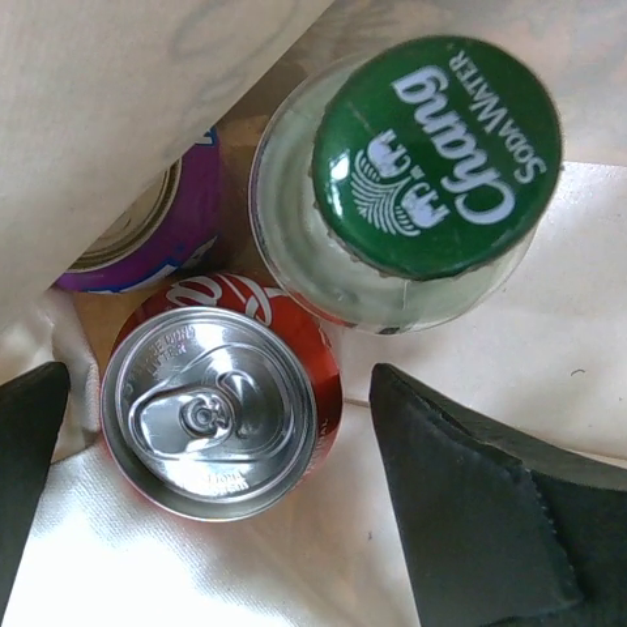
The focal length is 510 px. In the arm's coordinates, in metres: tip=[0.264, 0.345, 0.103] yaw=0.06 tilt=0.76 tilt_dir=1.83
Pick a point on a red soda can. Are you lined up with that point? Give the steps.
Red soda can: at (220, 416)
Where the gripper would land if it went straight down: (217, 376)
Error right in the picture ≈ 0.007 m
Error up in the picture ≈ -0.003 m
Picture right, in the arm's axes = (cos(yaw), sin(yaw)) = (cos(0.06), sin(0.06)) = (0.998, 0.060)
Picture up, in the arm's axes = (-sin(yaw), cos(yaw)) = (-0.060, 0.998)
Move = error right × picture right + error up × picture up = 0.007 × (0.998, 0.060) + (-0.003) × (-0.060, 0.998) = (0.007, -0.003) m
Target = tip + move = (0.264, 0.345) + (0.007, -0.003) = (0.271, 0.342) m
Length of the move = √(0.007² + (-0.003)²) = 0.008 m
Lined up (within 0.02 m)? 0.008 < 0.02, so yes
